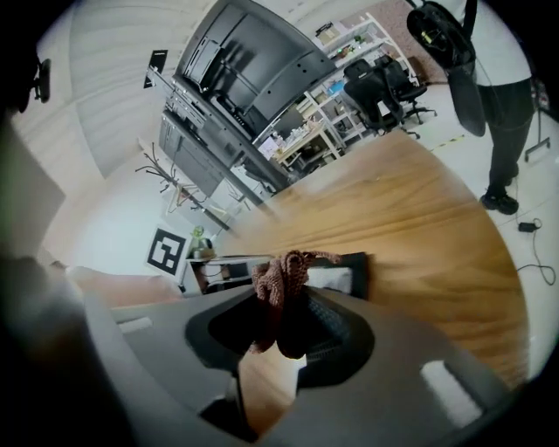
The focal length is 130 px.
quick q: the spot at (x=311, y=227) under 30 centimeters from the cam? Return a boolean. true
Any idea how far the bunched reddish-brown cloth at (x=281, y=279) is from the spot at (x=323, y=157)? (in cm) Leave out the unit. 258.9
the camera and the spot at (x=380, y=158) less than 10 centimeters apart? Return a boolean. false
